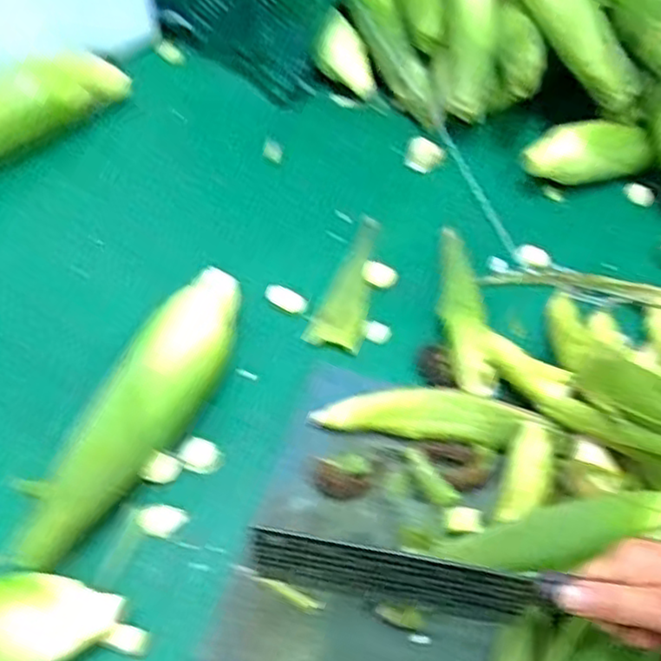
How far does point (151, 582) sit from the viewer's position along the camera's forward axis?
525 mm

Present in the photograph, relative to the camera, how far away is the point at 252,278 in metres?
0.69

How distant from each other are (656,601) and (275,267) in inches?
18.48

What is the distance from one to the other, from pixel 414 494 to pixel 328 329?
0.19m

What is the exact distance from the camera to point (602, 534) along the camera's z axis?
18.29 inches

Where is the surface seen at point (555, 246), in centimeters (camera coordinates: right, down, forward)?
(24.5, -9.0, 72.9)

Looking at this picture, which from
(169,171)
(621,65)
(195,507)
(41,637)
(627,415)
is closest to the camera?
(41,637)

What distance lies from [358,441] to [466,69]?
0.48 meters

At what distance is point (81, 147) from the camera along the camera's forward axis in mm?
819

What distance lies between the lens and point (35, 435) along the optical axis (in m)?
0.61

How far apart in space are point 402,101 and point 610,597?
25.17 inches

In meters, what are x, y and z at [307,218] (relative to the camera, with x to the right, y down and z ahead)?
(-0.022, -0.118, 0.749)

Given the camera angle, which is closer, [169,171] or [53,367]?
[53,367]

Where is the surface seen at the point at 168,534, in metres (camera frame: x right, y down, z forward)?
(-0.131, 0.168, 0.552)

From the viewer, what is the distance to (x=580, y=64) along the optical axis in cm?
74.0

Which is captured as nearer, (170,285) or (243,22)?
(170,285)

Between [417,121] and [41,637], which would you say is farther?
[417,121]

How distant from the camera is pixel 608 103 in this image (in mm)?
745

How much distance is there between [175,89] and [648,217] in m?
0.57

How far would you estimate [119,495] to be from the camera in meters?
0.55

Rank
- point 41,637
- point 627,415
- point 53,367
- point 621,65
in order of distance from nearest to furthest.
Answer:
point 41,637
point 627,415
point 53,367
point 621,65

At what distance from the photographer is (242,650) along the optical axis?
0.49 m

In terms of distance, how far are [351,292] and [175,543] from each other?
29.3 centimetres
